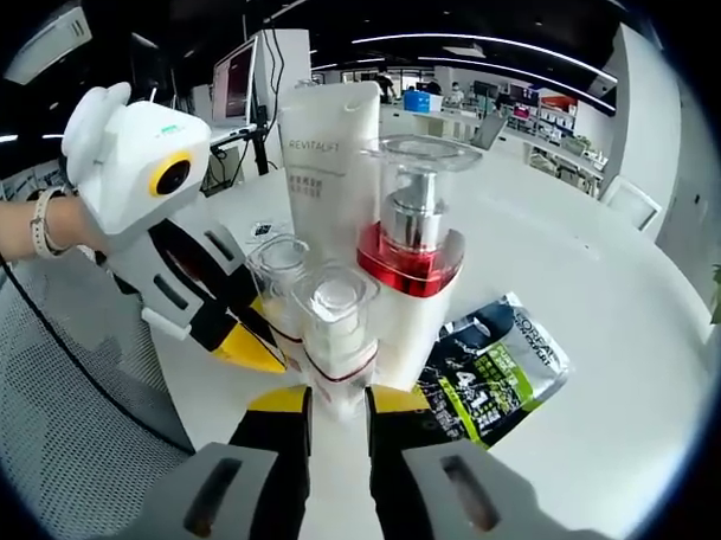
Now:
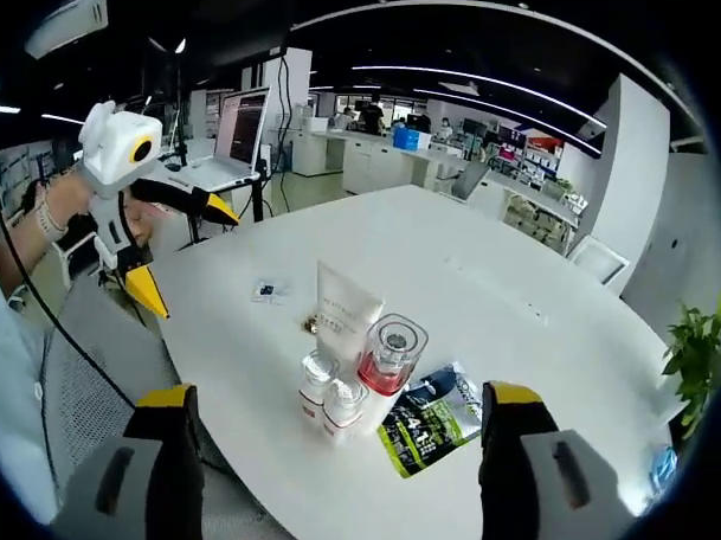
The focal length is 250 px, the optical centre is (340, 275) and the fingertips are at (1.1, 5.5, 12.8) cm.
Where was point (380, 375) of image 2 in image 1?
[400, 253]
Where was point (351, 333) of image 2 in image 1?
[336, 180]
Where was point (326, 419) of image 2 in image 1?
[313, 370]
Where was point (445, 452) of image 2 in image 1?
[514, 422]
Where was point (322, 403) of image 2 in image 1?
[300, 336]
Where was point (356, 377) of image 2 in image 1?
[355, 266]
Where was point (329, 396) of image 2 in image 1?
[309, 316]
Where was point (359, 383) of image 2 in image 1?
[360, 273]
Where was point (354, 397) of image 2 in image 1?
[351, 301]
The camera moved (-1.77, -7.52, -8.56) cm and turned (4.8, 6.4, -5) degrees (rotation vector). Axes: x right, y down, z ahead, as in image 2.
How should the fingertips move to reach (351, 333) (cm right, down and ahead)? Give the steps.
In image 1: (336, 180)
Lens distortion: small
Without the rotation = (336, 180) rotated by (-4.8, -6.4, 5) degrees = (316, 202)
Parallax in y = 202 - 333 = -131 px
Pixels from centre = 202 - 275 = -73 px
Depth = (focal length × move down - pixels from centre × move ahead) / parallax = (250 × (-7.52) - (-73) × (-8.56)) / (-131) = (-1880 - 624.88) / (-131) = -2504.88 / (-131) = 19.1 cm
Right of the camera = (x - centre x) × depth / focal length = (351 - 340) × 19.1 / 250 = 0.8 cm
Down from the camera = (y - centre y) × depth / focal length = (333 - 275) × 19.1 / 250 = 4.4 cm
From the fingertips = (right, down, depth) - fingertips = (0.8, 4.4, 19.1) - (1.1, 5.5, 12.8) = (-0.3, -1.1, 6.3) cm
Would closing now pinch that exact spot? no
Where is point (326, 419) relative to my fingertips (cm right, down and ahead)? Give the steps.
In image 1: (313, 370)
Lens distortion: noticeable, but triangulation still works here
Without the rotation = (313, 370) rotated by (-4.8, -6.4, 5) degrees = (273, 393)
Parallax in x = 273 - 326 = -53 px
Pixels from centre = 273 - 340 = -67 px
Depth = (focal length × move right - pixels from centre × move ahead) / parallax = (250 × (-1.77) - (-67) × (-8.56)) / (-53) = (-442.5 - 573.52) / (-53) = -1016.02 / (-53) = 19.2 cm
Right of the camera ≈ -1.3 cm
Down from the camera ≈ 12.6 cm
From the fingertips = (right, down, depth) - fingertips = (-1.3, 12.6, 19.2) - (1.1, 5.5, 12.8) = (-2.4, 7.1, 6.4) cm
Would closing now pinch that exact spot? no
